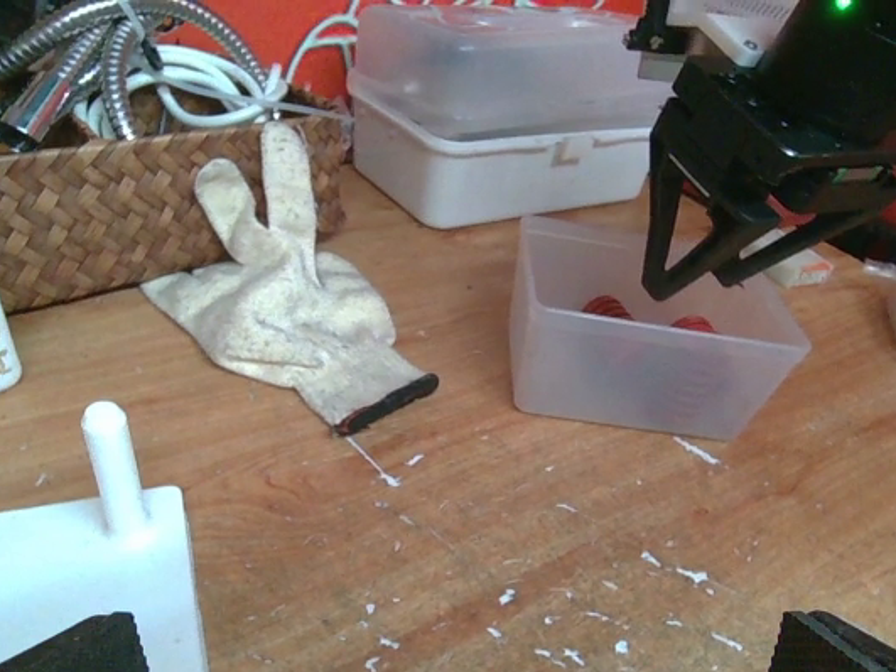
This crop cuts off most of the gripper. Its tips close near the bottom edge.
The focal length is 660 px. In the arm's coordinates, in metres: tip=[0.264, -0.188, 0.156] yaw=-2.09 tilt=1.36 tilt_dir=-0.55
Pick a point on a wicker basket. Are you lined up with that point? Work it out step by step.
Wicker basket: at (56, 227)
Spot straight below the gripper: below the picture
Gap right in the picture ≈ -0.202 m
Gap up in the picture ≈ 0.273 m
Picture right, in the arm's axes = (cos(yaw), sin(yaw)) = (cos(-2.09), sin(-2.09)) = (-0.496, -0.868)
Picture up, in the arm's axes = (-sin(yaw), cos(yaw)) = (0.868, -0.496)
Move = gap right * picture right + gap up * picture up = -0.202 * (-0.496, -0.868) + 0.273 * (0.868, -0.496) = (0.337, 0.040) m
Target = tip + move = (0.264, -0.188) + (0.337, 0.040) = (0.601, -0.148) m
Length of the move = sqrt(0.337^2 + 0.040^2) = 0.339 m
Lined up (within 0.02 m)? 0.339 >= 0.02, so no
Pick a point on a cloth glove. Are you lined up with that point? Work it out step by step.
Cloth glove: at (289, 316)
Spot straight below the gripper: below the picture
Gap right in the picture ≈ -0.080 m
Gap up in the picture ≈ 0.273 m
Picture right, in the arm's axes = (cos(yaw), sin(yaw)) = (cos(-2.09), sin(-2.09)) = (-0.496, -0.868)
Picture up, in the arm's axes = (-sin(yaw), cos(yaw)) = (0.868, -0.496)
Move = gap right * picture right + gap up * picture up = -0.080 * (-0.496, -0.868) + 0.273 * (0.868, -0.496) = (0.277, -0.066) m
Target = tip + move = (0.264, -0.188) + (0.277, -0.066) = (0.541, -0.254) m
Length of the move = sqrt(0.277^2 + (-0.066)^2) = 0.285 m
Lined up (within 0.02 m)? 0.285 >= 0.02, so no
